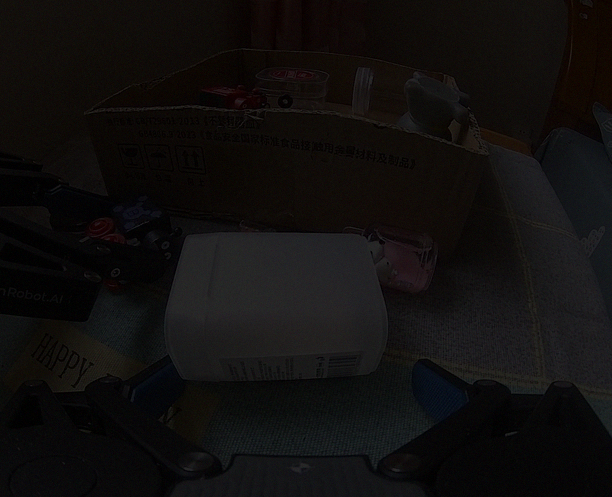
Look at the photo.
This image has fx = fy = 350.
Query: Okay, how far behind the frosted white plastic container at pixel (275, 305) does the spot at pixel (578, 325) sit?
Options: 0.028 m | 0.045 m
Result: 0.045 m
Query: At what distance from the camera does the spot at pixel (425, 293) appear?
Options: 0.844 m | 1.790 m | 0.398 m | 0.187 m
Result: 0.187 m
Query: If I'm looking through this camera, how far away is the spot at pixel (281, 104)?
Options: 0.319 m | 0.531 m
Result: 0.319 m
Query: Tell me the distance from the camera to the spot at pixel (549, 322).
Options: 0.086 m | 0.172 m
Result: 0.172 m
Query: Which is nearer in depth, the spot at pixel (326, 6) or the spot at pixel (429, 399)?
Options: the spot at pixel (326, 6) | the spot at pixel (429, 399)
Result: the spot at pixel (429, 399)
